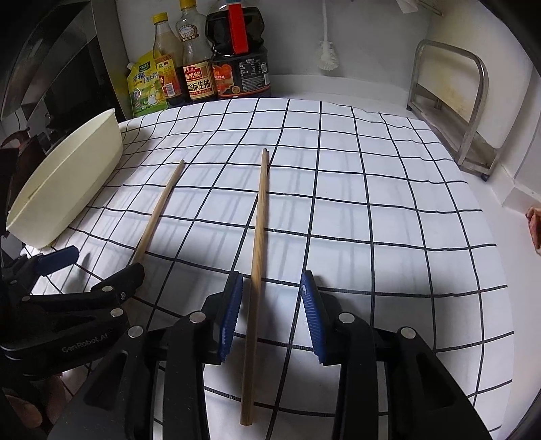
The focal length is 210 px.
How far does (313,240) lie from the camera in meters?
0.148

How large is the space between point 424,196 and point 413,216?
32 mm

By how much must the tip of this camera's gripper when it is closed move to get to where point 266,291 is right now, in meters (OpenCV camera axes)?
(-0.005, 0.002, -0.001)

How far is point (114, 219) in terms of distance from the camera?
181 millimetres

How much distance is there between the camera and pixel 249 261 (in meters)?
0.142

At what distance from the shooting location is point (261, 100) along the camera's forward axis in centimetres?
27.4

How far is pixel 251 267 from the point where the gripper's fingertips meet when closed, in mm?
21

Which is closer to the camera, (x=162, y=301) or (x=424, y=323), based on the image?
(x=424, y=323)

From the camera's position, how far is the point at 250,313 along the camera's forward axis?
11.9 centimetres

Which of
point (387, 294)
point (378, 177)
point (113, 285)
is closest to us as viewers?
point (113, 285)

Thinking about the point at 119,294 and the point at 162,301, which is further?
the point at 162,301

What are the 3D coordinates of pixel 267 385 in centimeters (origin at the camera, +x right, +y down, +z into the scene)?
(-0.2, 8.5, 9.2)

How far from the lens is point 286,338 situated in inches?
4.28

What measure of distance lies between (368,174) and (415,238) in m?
0.080

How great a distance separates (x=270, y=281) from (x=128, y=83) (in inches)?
23.67

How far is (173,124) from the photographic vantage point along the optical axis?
0.293 meters

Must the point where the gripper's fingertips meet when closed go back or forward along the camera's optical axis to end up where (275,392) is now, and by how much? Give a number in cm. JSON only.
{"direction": "back", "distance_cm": 4.0}

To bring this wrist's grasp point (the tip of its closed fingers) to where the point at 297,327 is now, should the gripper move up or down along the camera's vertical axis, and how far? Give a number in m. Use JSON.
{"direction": "down", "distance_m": 0.020}

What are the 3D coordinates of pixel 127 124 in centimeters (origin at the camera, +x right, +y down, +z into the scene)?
(-30.8, -22.9, 32.1)

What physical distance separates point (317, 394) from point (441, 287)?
111mm

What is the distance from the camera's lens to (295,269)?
0.135 meters

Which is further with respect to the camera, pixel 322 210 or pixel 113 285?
pixel 322 210

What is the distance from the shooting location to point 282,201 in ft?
0.565

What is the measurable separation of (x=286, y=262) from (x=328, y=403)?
0.095m

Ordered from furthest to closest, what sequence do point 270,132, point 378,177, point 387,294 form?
point 270,132 > point 378,177 > point 387,294

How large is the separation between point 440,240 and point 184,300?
0.658 ft

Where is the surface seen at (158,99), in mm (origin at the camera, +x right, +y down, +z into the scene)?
(-274, -319, 374)
